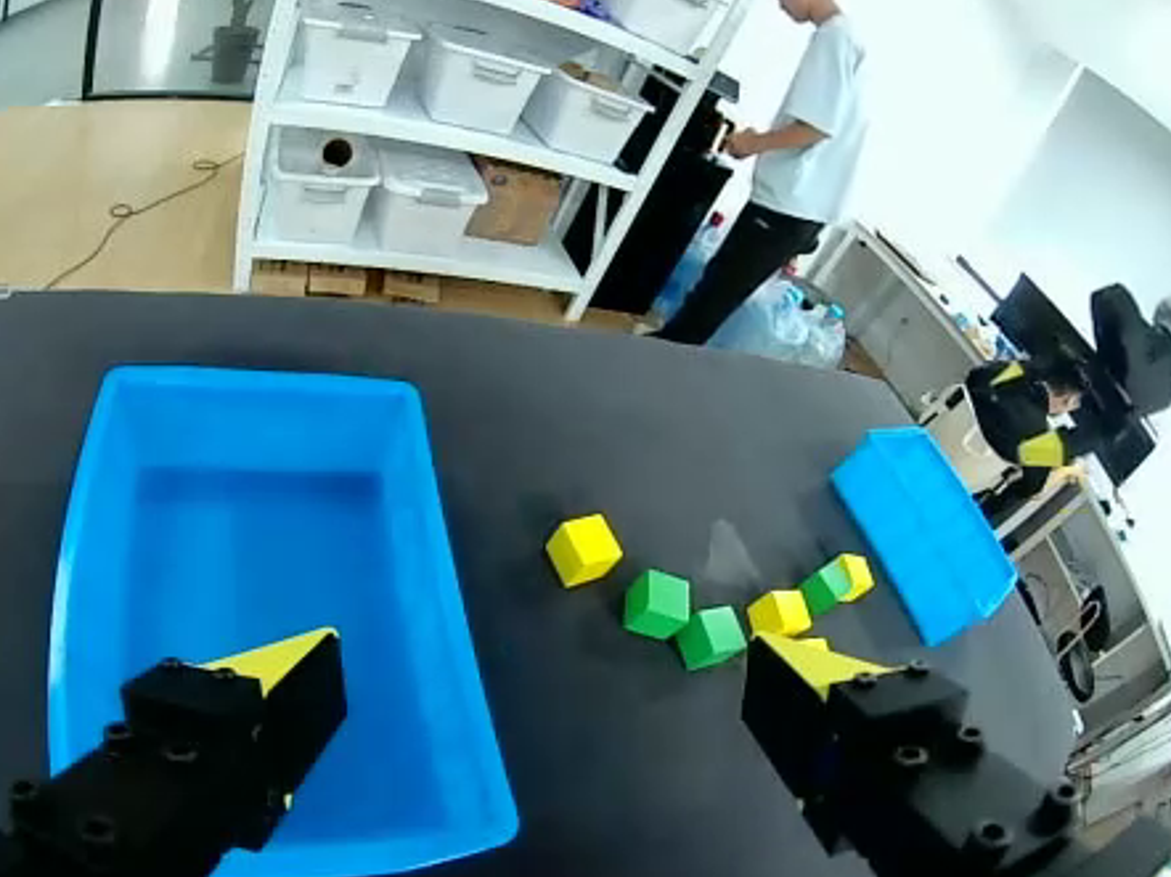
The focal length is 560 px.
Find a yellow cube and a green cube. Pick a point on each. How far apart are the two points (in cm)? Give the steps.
Yellow cube: at (584, 549), depth ≈ 32.0 cm
Green cube: at (655, 608), depth ≈ 31.1 cm
Offset across the image ≈ 5.4 cm
Depth offset = 32.0 - 31.1 = 0.9 cm
Distance = √(offset across the image² + depth offset²) = √(5.4² + 0.9²) = 5.5 cm
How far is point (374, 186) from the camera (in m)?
1.407
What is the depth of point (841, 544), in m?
0.476
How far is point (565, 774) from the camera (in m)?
0.250
